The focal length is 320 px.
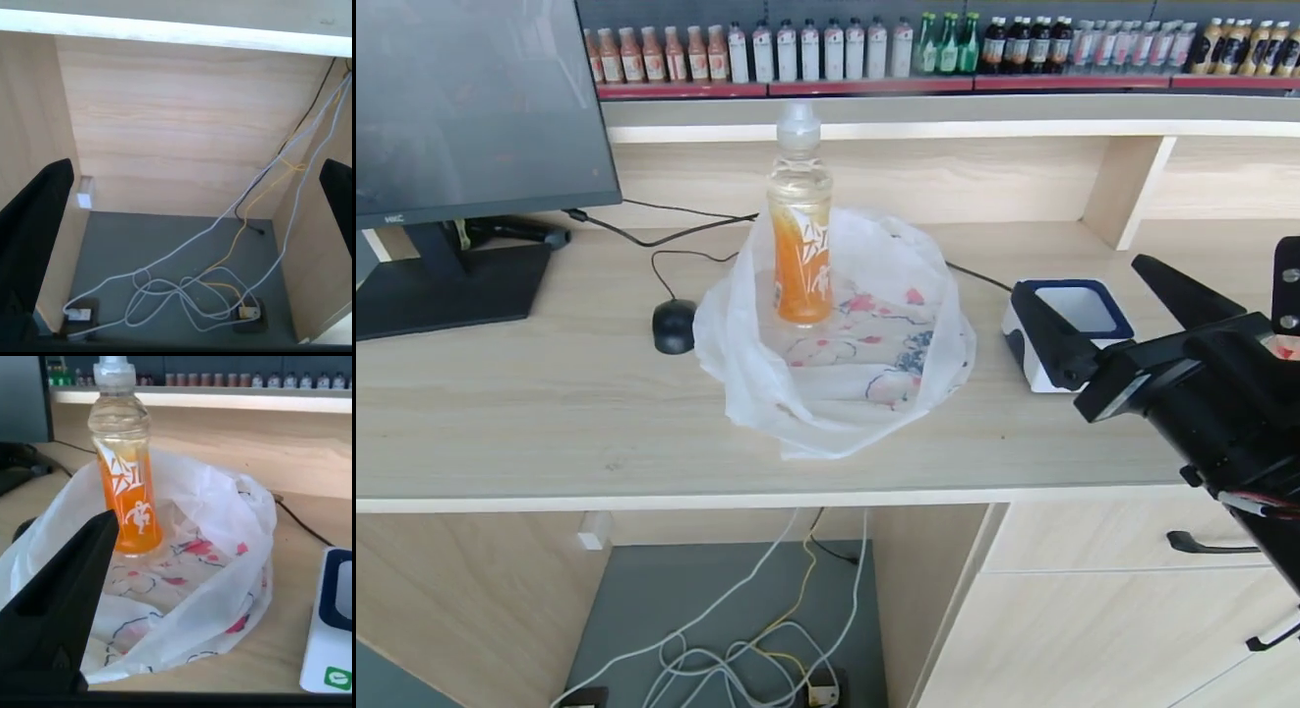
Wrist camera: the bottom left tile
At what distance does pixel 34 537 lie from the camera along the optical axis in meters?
0.354

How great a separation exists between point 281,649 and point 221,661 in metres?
0.054

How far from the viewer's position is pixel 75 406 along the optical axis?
684 mm

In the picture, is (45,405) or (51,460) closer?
(45,405)

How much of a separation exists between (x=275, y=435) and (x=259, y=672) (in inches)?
16.44

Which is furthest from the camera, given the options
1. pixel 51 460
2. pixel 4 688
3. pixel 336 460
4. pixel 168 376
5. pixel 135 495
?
pixel 168 376

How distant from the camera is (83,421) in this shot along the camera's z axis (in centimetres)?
70.0

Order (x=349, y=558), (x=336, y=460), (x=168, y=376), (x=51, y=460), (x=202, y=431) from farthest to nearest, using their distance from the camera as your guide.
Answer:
(x=168, y=376) > (x=51, y=460) > (x=202, y=431) > (x=336, y=460) > (x=349, y=558)

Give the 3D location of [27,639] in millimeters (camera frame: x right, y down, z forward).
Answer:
(-31, 23, 72)

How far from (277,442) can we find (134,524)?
31.5 centimetres

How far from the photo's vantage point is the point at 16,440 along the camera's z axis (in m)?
0.591

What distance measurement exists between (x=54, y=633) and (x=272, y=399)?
1.454 feet

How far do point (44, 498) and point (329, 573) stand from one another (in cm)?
53.4

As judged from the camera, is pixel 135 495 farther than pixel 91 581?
Yes

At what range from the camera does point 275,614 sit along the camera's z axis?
12.32 inches

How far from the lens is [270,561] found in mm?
344

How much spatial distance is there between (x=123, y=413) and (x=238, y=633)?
9.73 inches

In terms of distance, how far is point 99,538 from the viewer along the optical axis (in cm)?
10.8

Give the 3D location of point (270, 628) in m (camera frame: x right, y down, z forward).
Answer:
(0.090, 0.092, 0.299)

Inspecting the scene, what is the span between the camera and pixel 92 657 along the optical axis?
0.275 metres

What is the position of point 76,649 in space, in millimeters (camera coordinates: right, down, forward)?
(-26, 31, 90)

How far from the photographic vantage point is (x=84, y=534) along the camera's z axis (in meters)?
0.106

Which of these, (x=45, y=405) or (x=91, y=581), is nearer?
(x=91, y=581)
